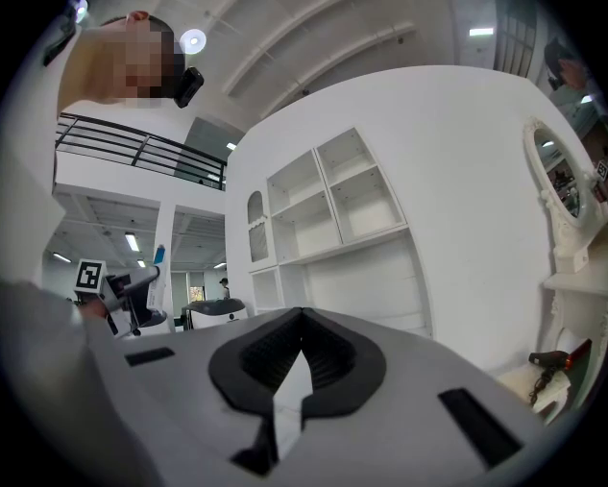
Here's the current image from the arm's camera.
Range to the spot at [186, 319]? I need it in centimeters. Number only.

107.2

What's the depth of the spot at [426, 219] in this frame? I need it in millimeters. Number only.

607

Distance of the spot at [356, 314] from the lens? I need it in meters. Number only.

0.814

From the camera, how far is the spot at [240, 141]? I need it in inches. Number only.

85.6

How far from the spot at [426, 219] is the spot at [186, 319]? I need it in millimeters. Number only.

1992

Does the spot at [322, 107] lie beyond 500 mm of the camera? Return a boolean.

true

